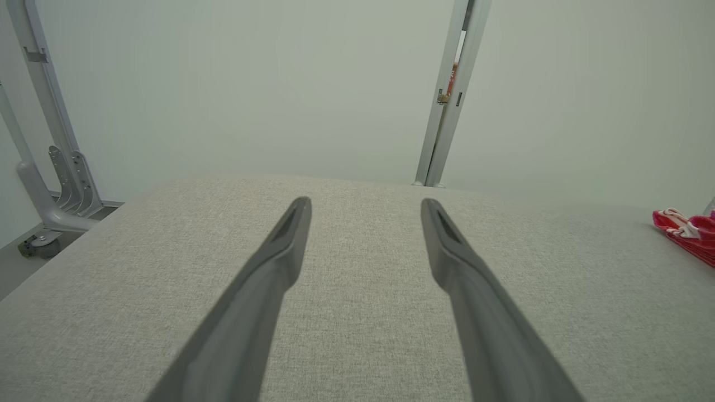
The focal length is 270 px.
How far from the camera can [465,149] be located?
0.76 meters

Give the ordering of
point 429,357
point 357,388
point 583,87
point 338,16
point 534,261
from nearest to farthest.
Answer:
point 357,388 < point 429,357 < point 534,261 < point 338,16 < point 583,87

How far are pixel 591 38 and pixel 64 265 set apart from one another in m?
1.04

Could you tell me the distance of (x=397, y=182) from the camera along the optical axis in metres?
0.80

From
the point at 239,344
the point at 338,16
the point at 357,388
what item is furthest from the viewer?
the point at 338,16

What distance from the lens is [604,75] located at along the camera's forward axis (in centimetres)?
66.3

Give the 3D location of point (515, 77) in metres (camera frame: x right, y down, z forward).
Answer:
(0.397, -0.286, 0.672)

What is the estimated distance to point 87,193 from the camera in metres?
0.81

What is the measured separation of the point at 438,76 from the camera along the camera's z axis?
2.202 ft

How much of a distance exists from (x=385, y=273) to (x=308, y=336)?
98 mm

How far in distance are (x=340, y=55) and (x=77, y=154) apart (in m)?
0.81

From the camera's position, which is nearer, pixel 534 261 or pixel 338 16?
pixel 534 261

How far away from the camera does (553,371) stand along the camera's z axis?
5.0cm

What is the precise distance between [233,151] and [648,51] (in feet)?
3.62

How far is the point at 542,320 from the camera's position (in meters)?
0.25

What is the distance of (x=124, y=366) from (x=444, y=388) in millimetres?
229

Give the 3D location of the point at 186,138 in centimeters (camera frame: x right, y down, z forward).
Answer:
(-46.5, -14.8, 74.0)

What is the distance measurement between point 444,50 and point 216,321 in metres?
0.73

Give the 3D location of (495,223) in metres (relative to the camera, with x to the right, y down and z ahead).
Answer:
(0.198, 0.045, 0.386)

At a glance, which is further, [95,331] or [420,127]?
[420,127]

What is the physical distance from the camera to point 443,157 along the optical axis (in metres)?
0.77

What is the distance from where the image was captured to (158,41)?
63.0 centimetres

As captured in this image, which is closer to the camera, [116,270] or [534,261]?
[116,270]
